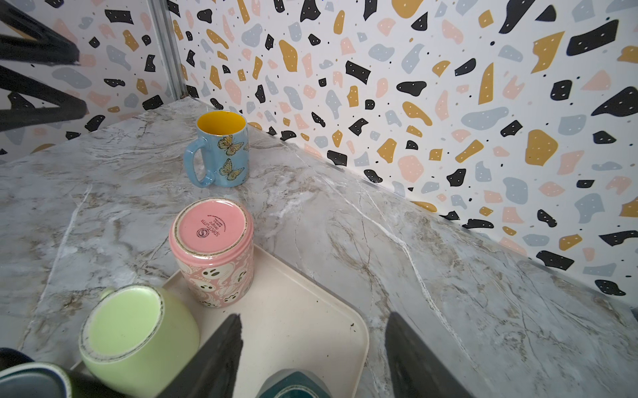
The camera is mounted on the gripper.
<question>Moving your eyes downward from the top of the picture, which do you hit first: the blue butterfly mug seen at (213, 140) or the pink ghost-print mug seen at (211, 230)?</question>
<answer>The blue butterfly mug.</answer>
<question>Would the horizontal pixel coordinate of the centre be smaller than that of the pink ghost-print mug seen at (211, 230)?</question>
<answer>No.</answer>
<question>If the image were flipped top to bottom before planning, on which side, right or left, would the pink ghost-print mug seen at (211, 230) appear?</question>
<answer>Left.</answer>
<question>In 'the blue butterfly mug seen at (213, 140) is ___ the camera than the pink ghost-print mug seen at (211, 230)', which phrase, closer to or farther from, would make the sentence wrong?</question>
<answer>Closer to.</answer>
